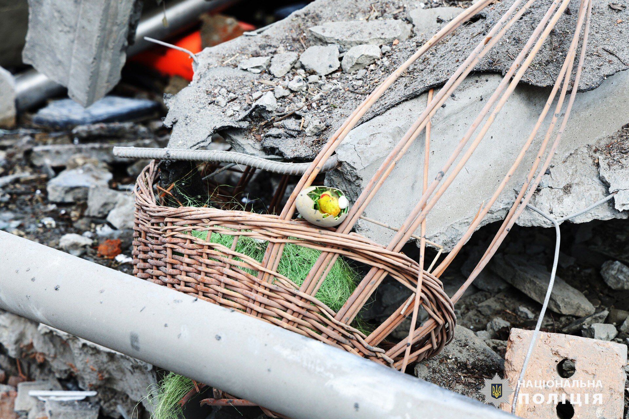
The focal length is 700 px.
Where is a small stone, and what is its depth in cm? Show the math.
Pixel: (361, 32)
Edges: (312, 33), (410, 30)
Size in pixels = √((410 - 312)² + (33 - 30)²) = 98 px
Physical size ≈ 14.4 cm
Distance from the camera = focal length · physical size / size in pixels = 700 · 14.4 / 98 = 102.9 cm
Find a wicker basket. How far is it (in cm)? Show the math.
Pixel: (261, 289)
Edges: (135, 229), (452, 325)
Size in pixels = √((452 - 135)² + (325 - 229)²) = 331 px
Physical size ≈ 35.2 cm
Distance from the camera = focal length · physical size / size in pixels = 700 · 35.2 / 331 = 74.4 cm
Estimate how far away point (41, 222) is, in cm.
124.6
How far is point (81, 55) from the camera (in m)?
1.421
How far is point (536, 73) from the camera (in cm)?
86.8
